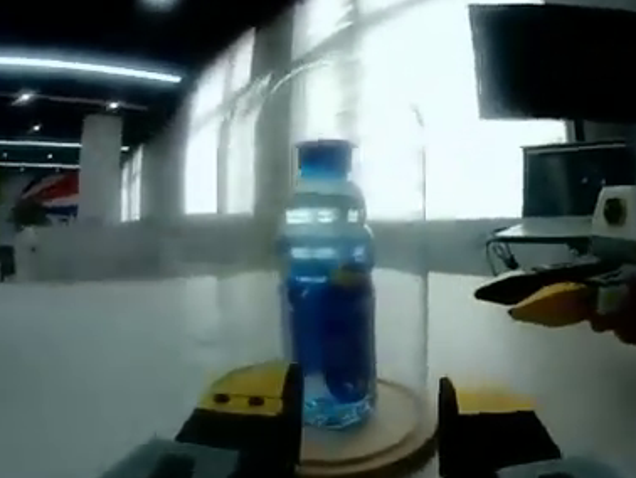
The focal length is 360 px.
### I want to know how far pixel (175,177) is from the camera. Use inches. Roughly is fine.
Approximately 177 in.

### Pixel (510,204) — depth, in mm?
Approximately 1233 mm.

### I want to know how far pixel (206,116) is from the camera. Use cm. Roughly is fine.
Approximately 378 cm.

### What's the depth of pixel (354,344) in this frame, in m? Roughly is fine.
Approximately 0.24 m.

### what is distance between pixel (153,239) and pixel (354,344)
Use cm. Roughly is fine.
Approximately 104 cm.

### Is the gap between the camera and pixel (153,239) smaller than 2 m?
Yes.

